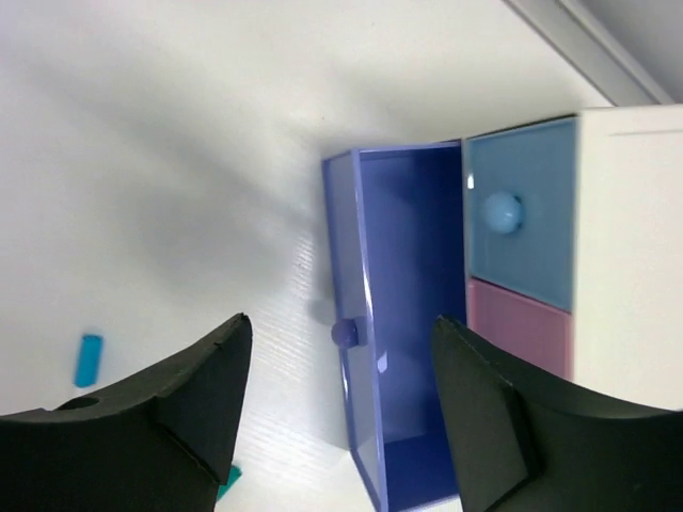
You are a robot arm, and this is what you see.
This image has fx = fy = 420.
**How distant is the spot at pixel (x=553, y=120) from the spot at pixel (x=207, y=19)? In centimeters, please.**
They're about 21 cm apart.

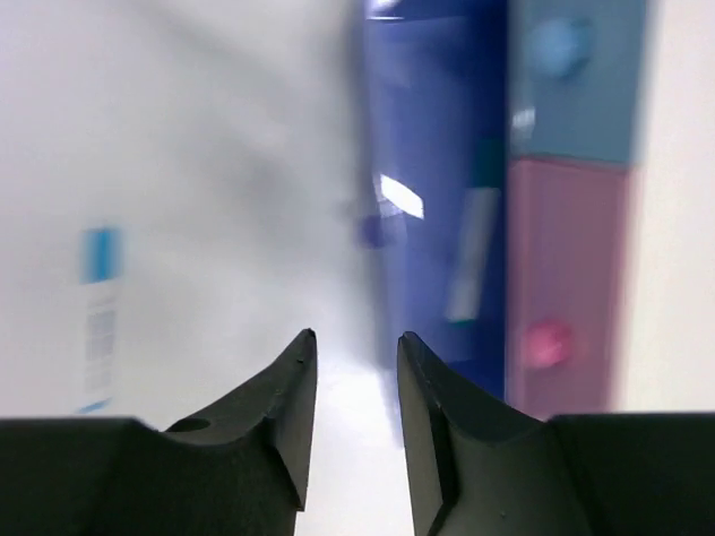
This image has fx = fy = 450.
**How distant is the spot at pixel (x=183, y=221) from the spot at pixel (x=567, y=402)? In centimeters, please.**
They're about 23 cm apart.

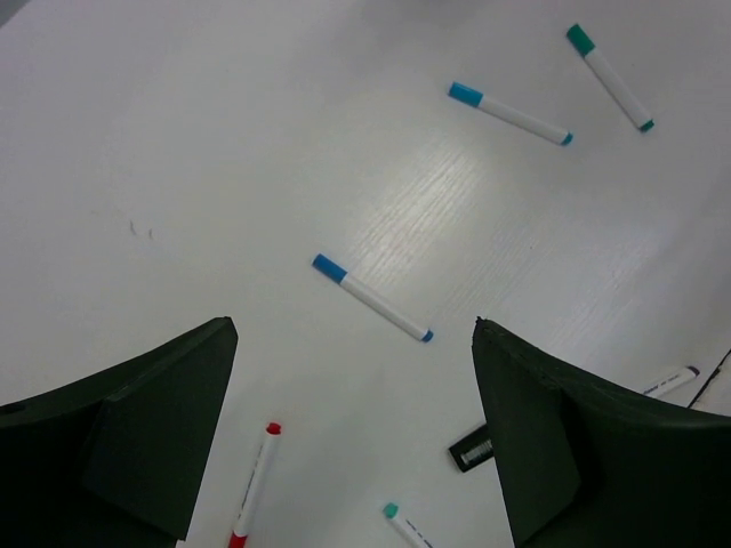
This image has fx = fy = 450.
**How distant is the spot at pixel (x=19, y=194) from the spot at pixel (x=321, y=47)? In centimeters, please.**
They're about 30 cm apart.

